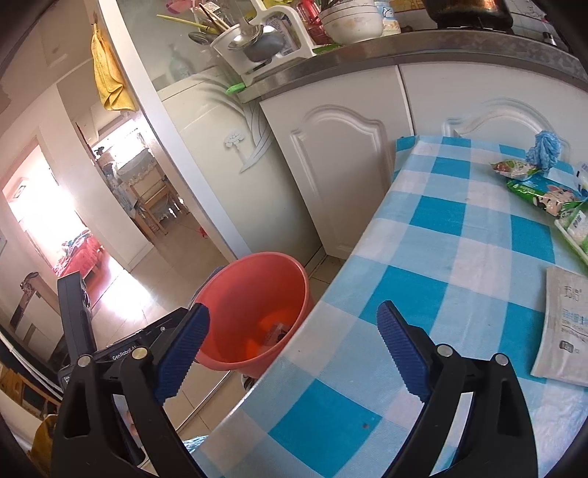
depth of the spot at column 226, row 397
Somewhere near 70.3cm.
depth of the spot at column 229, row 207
Somewhere near 67.7cm.
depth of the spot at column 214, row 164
Somewhere near 60.7cm.
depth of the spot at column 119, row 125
Somewhere near 242.2cm.
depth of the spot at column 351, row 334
Somewhere near 15.5cm.
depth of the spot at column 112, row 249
Somewhere near 186.1cm.
